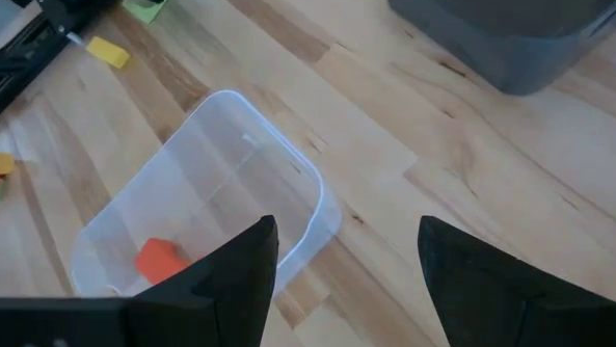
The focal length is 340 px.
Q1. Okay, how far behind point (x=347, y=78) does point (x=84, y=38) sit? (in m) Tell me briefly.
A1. Point (x=84, y=38) sits 0.191 m further back.

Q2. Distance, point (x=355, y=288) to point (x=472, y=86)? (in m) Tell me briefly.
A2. approx 0.196 m

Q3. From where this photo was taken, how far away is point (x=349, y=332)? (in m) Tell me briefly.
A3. Depth: 0.259 m.

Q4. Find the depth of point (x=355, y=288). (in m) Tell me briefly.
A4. Maybe 0.267 m.

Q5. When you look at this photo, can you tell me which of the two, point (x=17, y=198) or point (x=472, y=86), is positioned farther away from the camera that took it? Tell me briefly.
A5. I'd go with point (x=17, y=198).

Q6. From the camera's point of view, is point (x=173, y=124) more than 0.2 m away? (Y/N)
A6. Y

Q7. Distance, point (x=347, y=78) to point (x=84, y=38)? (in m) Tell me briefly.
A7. Approximately 0.441 m.

